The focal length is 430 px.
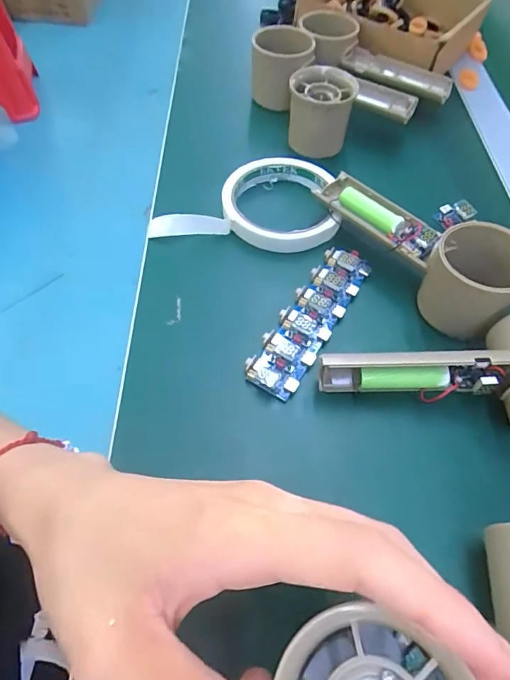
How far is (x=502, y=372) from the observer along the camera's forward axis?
9.20 inches

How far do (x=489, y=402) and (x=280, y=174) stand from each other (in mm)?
235

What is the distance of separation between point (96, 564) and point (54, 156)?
5.063 ft

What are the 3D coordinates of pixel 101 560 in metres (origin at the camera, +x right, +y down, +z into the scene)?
(-0.048, 0.069, 0.138)

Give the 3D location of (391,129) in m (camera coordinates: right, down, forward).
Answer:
(0.129, -0.198, 0.397)

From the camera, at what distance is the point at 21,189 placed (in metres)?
1.332

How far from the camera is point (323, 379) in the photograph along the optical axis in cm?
26.0

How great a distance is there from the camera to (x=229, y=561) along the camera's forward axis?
12.5 cm

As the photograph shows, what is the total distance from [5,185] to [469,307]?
1448 mm

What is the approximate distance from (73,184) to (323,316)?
1351 mm

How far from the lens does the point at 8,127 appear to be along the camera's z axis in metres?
1.342

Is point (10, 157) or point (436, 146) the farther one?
point (10, 157)

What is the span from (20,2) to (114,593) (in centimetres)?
204.4

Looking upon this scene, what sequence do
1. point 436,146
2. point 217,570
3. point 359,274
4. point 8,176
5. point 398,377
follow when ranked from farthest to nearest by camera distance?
1. point 8,176
2. point 436,146
3. point 359,274
4. point 398,377
5. point 217,570

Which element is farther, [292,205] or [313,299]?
[292,205]

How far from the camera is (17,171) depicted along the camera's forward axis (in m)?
1.329

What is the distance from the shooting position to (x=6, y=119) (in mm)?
1319

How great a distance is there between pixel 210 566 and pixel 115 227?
4.453ft

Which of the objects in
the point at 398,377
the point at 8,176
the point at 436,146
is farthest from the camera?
the point at 8,176

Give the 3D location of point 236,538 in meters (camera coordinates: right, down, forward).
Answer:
(-0.005, 0.058, 0.128)

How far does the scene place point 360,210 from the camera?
1.004 ft

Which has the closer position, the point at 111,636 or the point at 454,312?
the point at 111,636

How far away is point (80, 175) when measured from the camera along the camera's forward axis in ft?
4.624
